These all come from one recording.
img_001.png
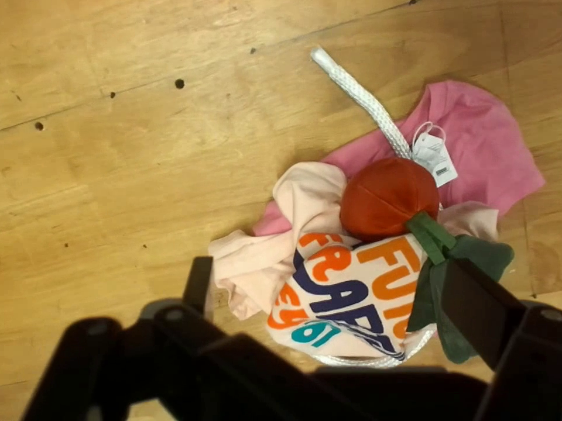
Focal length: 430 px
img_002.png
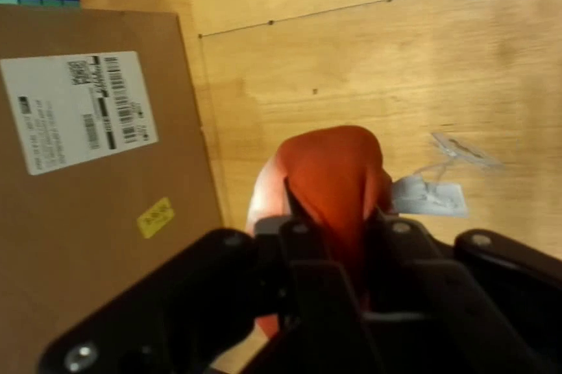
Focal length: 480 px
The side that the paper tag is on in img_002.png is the left.
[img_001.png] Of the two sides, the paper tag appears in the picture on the right.
